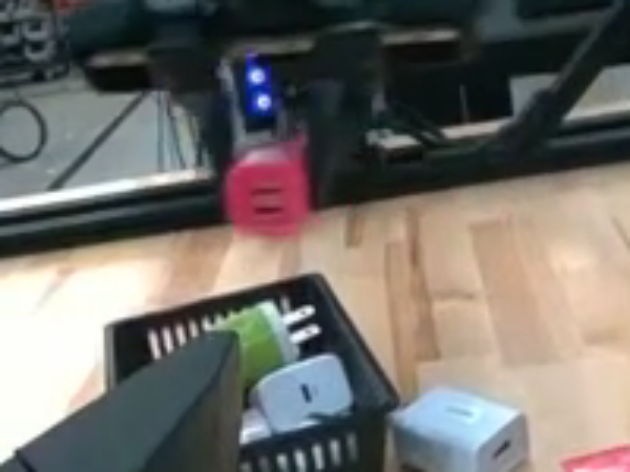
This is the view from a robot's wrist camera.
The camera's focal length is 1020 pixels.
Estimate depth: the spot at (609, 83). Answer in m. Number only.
0.799
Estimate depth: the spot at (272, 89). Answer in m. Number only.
0.441
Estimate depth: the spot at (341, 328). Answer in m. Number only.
0.476
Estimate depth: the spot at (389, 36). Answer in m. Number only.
0.448
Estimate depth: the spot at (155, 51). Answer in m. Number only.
0.456
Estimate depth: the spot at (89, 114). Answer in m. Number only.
4.197
